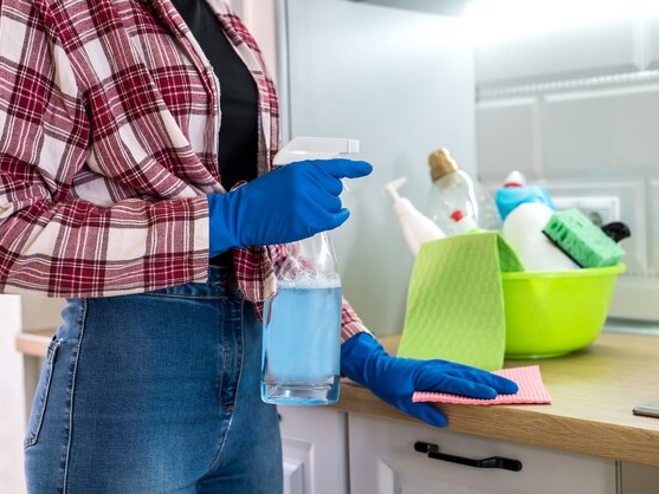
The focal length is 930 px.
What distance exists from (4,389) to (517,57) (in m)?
1.24

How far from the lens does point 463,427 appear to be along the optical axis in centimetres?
106

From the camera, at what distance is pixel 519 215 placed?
4.54 feet

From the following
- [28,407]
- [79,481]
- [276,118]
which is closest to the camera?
[79,481]

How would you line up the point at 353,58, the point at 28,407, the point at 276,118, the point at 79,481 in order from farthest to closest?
the point at 28,407
the point at 353,58
the point at 276,118
the point at 79,481

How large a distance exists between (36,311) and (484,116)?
0.98 m

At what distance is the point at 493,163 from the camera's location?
1.74 meters

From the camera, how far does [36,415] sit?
985 millimetres

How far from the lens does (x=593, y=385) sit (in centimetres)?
112

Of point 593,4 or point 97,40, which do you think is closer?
point 97,40

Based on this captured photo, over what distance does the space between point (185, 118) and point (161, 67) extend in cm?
6

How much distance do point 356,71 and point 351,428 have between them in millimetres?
619

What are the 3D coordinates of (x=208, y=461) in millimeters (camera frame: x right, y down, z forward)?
(-133, 236, 1021)

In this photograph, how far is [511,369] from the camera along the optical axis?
1.20m

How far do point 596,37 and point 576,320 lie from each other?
21.7 inches

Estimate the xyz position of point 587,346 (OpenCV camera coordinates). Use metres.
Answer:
(0.39, 0.15, 1.41)

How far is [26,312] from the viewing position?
1.88 metres

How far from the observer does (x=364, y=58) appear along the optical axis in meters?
1.56

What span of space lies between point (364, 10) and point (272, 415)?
0.75m

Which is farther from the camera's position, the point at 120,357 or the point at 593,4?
the point at 593,4

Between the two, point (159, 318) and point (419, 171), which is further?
point (419, 171)

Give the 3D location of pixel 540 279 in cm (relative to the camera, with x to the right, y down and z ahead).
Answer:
(29, 5, 128)

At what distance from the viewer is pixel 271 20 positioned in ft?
4.69
